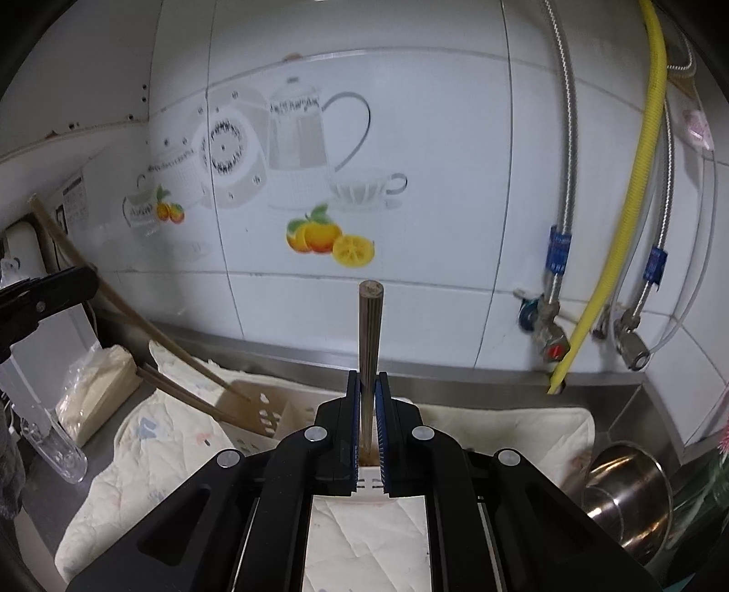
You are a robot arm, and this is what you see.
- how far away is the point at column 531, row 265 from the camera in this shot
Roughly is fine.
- 26 cm
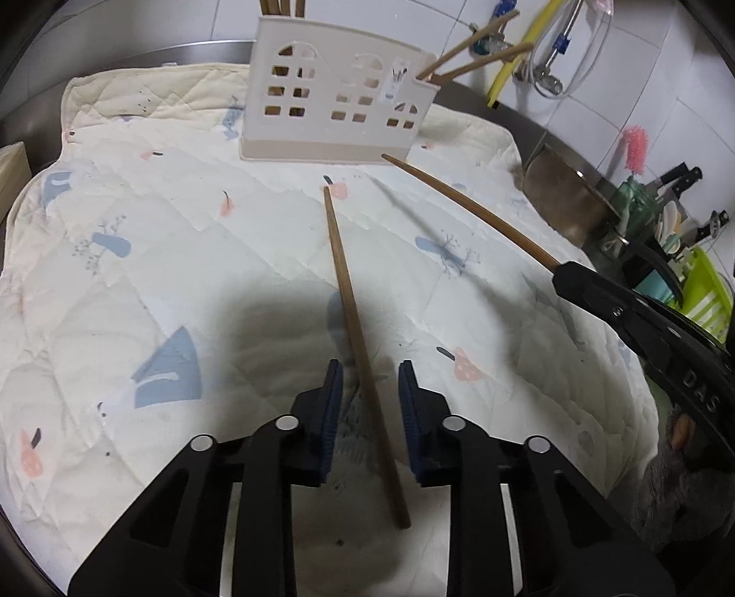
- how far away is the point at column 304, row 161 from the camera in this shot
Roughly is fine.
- 25 cm
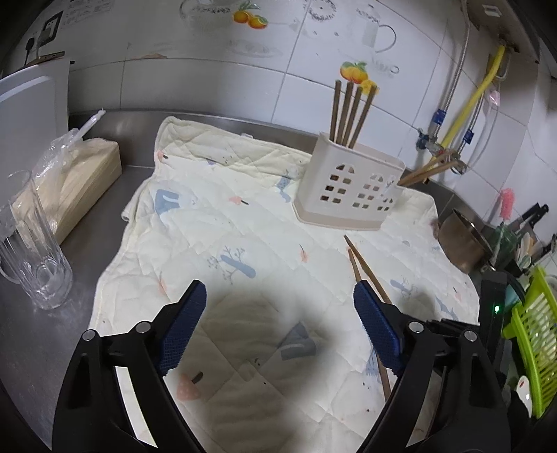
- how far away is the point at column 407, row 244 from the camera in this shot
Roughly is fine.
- 41 cm
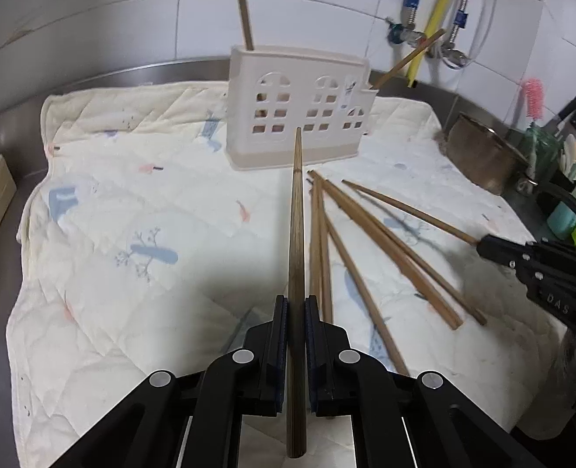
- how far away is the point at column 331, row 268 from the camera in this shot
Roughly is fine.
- 23 cm
